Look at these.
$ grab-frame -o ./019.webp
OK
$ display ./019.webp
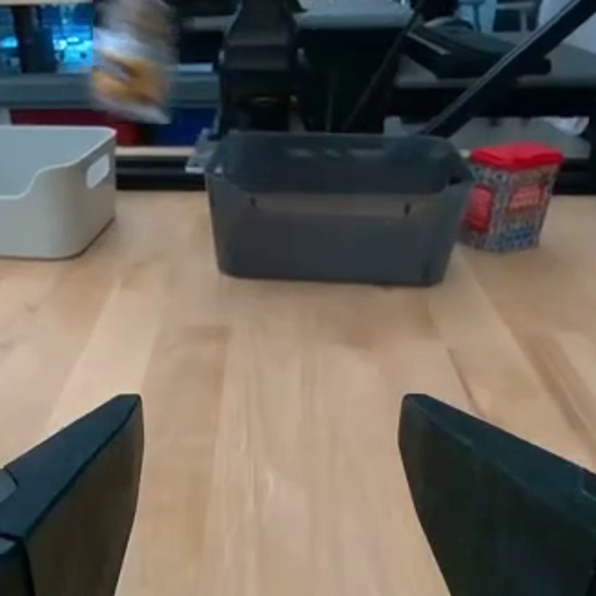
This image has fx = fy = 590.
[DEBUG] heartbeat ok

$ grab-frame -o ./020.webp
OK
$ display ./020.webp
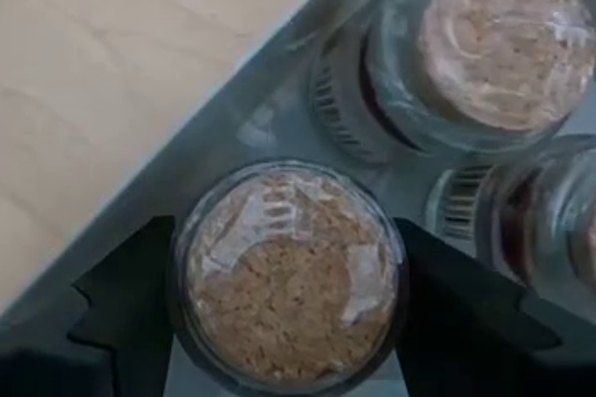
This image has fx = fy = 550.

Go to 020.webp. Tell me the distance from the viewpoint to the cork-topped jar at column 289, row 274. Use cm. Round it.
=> 8
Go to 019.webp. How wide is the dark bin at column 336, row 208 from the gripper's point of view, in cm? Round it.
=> 18
